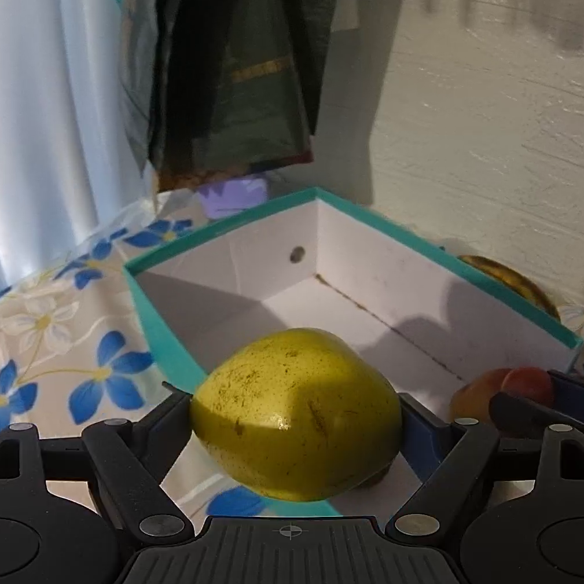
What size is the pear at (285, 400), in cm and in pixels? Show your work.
True size ≈ 5.3 cm
Endpoints: (243, 348), (354, 486)
Apparent size = √((354 - 243)² + (486 - 348)²) = 177 px
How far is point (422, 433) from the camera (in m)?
0.11
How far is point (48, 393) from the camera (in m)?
0.36
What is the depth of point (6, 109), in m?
0.38
